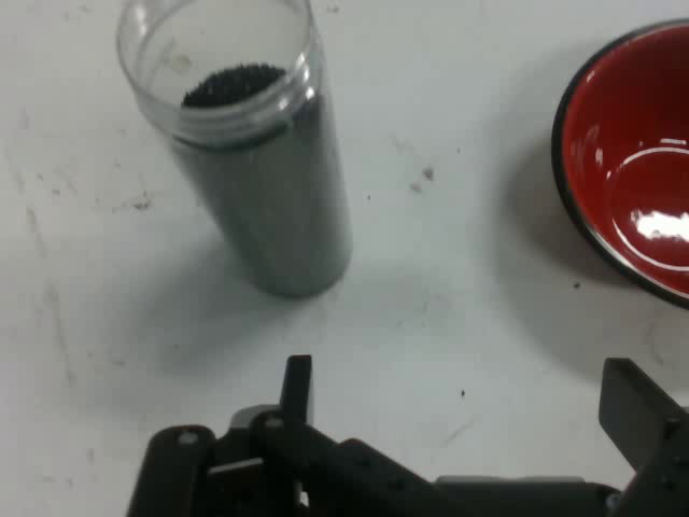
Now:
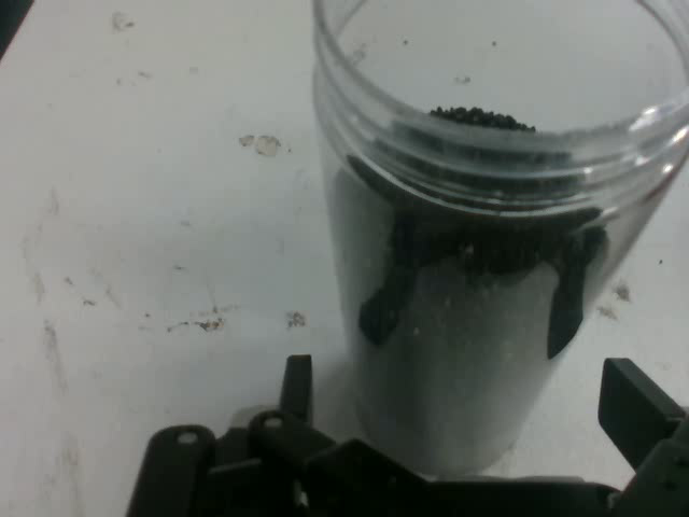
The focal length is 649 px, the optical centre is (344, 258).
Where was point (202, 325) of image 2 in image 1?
[137, 207]
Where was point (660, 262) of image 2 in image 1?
[459, 149]
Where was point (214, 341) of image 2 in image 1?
[145, 217]
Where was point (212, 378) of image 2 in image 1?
[145, 242]
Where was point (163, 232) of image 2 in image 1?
[105, 138]
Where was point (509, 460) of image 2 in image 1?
[340, 286]
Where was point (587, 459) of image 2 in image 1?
[390, 284]
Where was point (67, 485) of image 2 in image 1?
[52, 312]
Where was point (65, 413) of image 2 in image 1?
[46, 267]
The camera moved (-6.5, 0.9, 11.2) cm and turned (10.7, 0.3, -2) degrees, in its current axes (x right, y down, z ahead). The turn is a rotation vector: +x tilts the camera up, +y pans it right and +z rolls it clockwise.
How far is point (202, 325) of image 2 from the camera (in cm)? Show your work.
Match in image 1: (137, 207)
Lens distortion: small
Corrected for the turn = (137, 207) rotated by (-10.7, -0.3, 2) degrees = (133, 321)
Disparity in x = 133 - 202 = -69 px
Pixels from centre = 133 - 344 = -211 px
Depth = (focal length × move right - pixels from centre × move ahead) / disparity = (649 × (-6.5) - (-211) × 11.2) / (-69) = (-4218.5 - (-2363.2)) / (-69) = -1855.3 / (-69) = 26.9 cm
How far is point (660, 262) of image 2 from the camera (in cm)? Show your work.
Match in image 1: (459, 149)
Lens distortion: small
Corrected for the turn = (459, 149) rotated by (-10.7, -0.3, 2) degrees = (456, 275)
Disparity in x = 456 - 660 = -204 px
Pixels from centre = 456 - 344 = 112 px
Depth = (focal length × move right - pixels from centre × move ahead) / disparity = (649 × (-6.5) - 112 × 11.2) / (-204) = (-4218.5 - 1254.4) / (-204) = -5472.9 / (-204) = 26.8 cm
